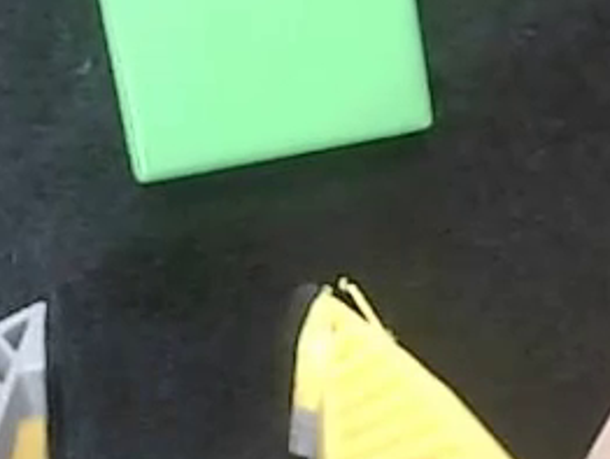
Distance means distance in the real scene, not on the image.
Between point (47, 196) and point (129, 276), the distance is 15 millimeters.
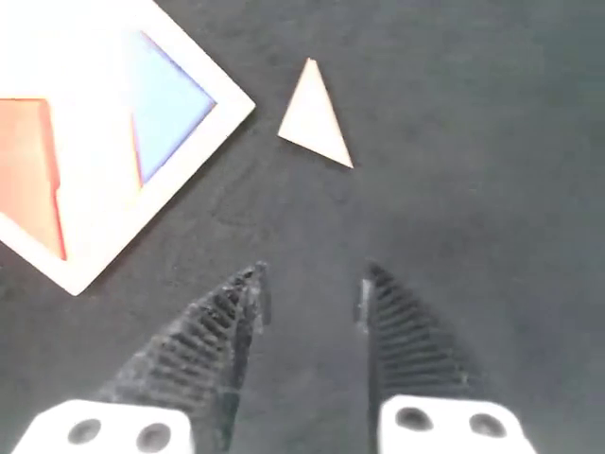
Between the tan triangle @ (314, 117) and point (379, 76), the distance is 37 millimeters.
